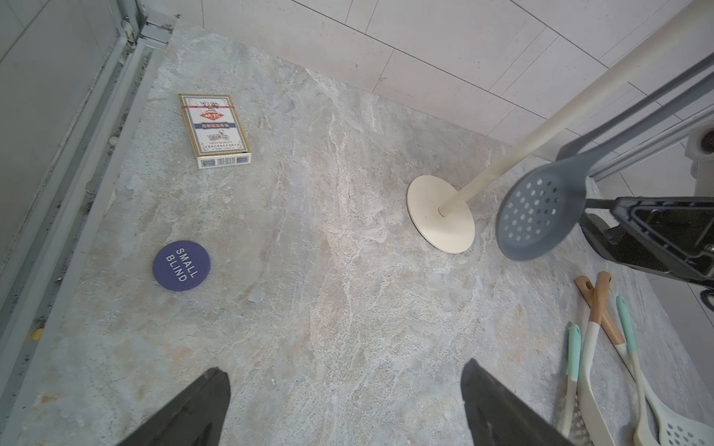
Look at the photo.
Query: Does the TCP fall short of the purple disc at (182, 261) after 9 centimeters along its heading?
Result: Yes
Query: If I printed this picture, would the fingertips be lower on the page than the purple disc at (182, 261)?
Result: Yes.
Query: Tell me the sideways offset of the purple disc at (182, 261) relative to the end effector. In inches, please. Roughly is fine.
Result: Best guess: 6 inches left.
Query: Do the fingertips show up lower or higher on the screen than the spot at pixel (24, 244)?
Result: The fingertips are lower in the picture.
